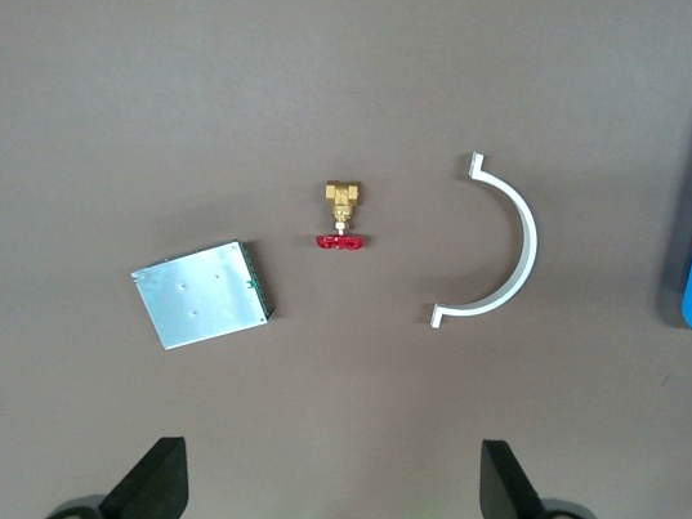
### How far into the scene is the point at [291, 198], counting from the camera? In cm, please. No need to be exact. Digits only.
57

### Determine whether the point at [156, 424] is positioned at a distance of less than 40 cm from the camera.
no

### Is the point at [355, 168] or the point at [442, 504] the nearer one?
point at [355, 168]

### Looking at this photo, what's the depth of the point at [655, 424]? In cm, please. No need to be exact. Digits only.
60

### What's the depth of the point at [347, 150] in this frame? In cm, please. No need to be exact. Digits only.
55

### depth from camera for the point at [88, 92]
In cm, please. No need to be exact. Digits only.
55

